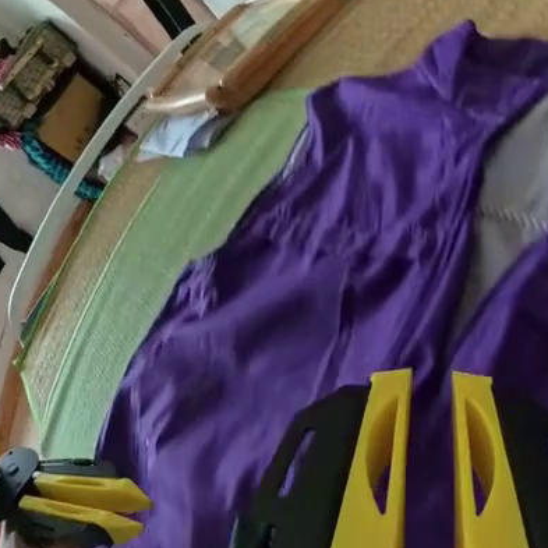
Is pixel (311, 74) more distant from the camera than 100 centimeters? no
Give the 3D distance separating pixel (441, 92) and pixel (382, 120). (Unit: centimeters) 7.0 centimeters
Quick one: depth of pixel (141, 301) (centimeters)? 61.3 centimeters
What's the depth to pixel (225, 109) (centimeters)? 67.7 centimeters
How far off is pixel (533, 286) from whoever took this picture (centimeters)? 20.4 centimeters
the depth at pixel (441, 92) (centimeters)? 36.8 centimeters
